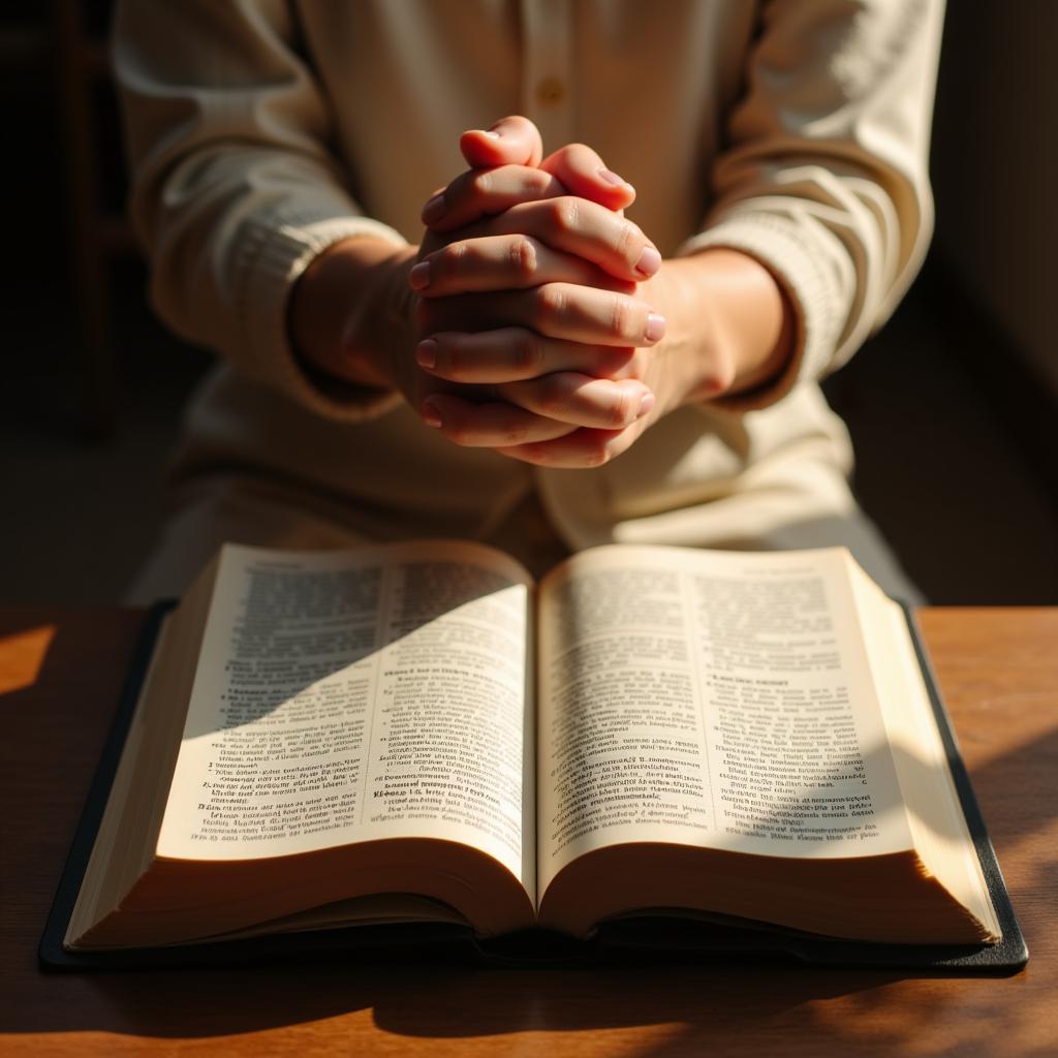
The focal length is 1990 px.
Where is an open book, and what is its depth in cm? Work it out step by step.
Location: (534, 750)
Edges: (122, 756), (940, 750)
Size in pixels = √((940 − 122)² + (756 − 750)²) = 818 px
True size ≈ 27.8 cm
Depth = focal length × true size ÷ size in pixels = 1990 × 27.8 ÷ 818 = 67.6 cm
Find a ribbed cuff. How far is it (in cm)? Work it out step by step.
Location: (271, 296)
Edges: (279, 211), (317, 413)
Size in pixels = √((317 − 279)² + (413 − 211)²) = 206 px
True size ≈ 8.8 cm
Depth = focal length × true size ÷ size in pixels = 1990 × 8.8 ÷ 206 = 85.0 cm
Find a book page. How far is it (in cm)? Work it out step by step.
Location: (358, 707)
Edges: (177, 767), (526, 650)
Size in pixels = √((526 − 177)² + (767 − 650)²) = 368 px
True size ≈ 12.8 cm
Depth = focal length × true size ÷ size in pixels = 1990 × 12.8 ÷ 368 = 69.2 cm
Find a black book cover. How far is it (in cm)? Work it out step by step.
Location: (535, 942)
Edges: (61, 883), (1017, 921)
Size in pixels = √((1017 − 61)² + (921 − 883)²) = 957 px
True size ≈ 30.7 cm
Depth = focal length × true size ÷ size in pixels = 1990 × 30.7 ÷ 957 = 63.8 cm
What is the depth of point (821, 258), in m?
0.859
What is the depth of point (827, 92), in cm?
88.7
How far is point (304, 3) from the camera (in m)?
0.902
